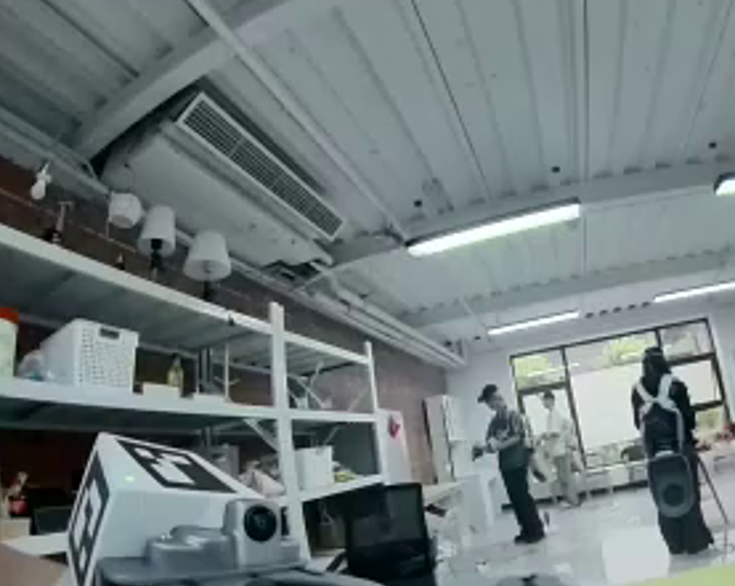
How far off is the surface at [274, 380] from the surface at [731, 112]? 2.95m.
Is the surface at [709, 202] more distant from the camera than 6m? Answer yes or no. No.
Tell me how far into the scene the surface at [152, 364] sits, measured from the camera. 2.12m.
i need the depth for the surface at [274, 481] 1.71m.
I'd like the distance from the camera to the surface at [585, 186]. 2.47m.
